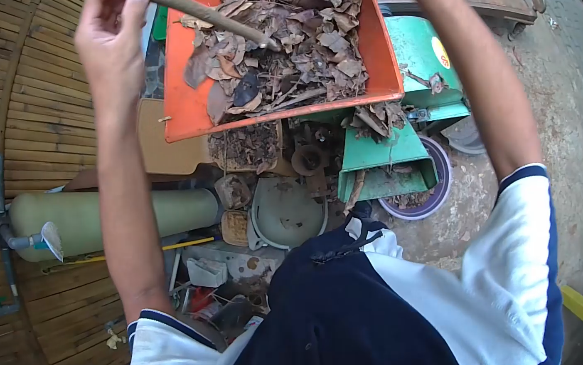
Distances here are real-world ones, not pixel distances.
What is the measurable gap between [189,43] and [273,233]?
1281 mm

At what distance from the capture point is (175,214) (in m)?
1.137

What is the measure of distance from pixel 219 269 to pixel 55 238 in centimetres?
108.9

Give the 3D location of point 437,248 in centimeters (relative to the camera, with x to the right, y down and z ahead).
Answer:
(91.5, 41.5, 136.3)

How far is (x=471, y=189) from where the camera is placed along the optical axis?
1.296 metres

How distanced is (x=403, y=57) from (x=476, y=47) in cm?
38.4

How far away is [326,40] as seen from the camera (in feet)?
1.183

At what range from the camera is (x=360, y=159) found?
1.825ft

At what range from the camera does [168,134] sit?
0.385 meters

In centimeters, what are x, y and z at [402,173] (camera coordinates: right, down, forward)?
(31.2, -2.1, 66.8)

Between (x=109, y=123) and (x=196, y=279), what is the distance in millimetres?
1416

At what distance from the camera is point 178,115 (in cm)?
39.6

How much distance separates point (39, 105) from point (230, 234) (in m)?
1.394

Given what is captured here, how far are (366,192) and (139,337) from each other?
62.3 centimetres

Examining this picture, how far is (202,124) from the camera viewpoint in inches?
16.85

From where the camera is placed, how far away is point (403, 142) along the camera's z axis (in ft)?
1.770

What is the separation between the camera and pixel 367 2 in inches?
12.09

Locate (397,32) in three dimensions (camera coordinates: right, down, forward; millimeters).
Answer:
(266, -354, 501)
